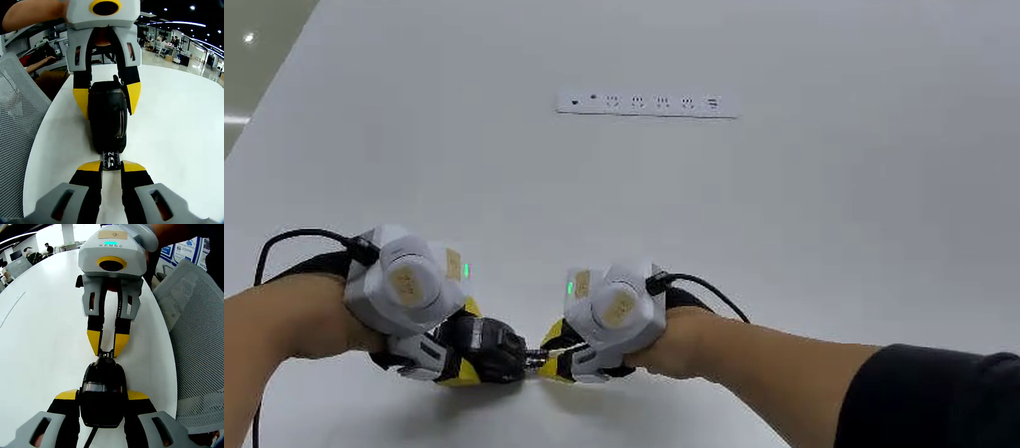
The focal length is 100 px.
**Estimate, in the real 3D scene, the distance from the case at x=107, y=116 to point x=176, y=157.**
Around 0.135m.

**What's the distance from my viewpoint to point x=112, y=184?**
Around 0.106m.

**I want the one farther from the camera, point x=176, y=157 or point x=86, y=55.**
Point x=176, y=157.

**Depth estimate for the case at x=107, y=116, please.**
Around 0.107m.

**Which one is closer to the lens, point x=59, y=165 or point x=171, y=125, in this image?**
Point x=59, y=165.

